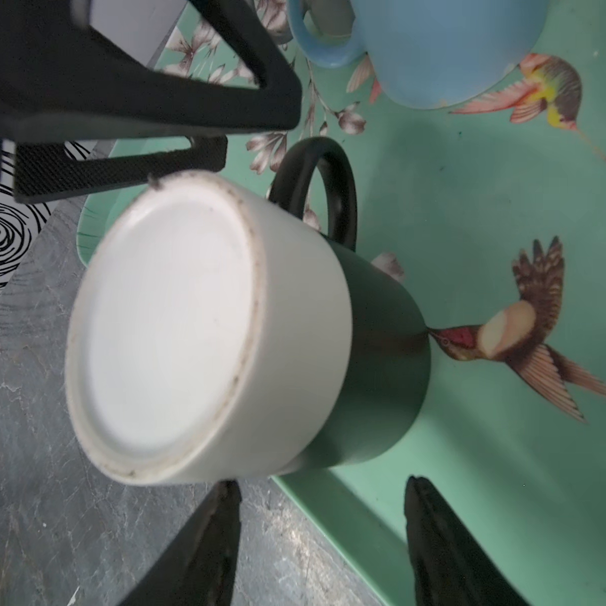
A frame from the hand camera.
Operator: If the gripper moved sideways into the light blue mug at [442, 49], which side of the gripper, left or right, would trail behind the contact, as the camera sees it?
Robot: Left
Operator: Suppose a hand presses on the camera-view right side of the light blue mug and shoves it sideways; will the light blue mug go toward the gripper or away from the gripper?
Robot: Toward the gripper
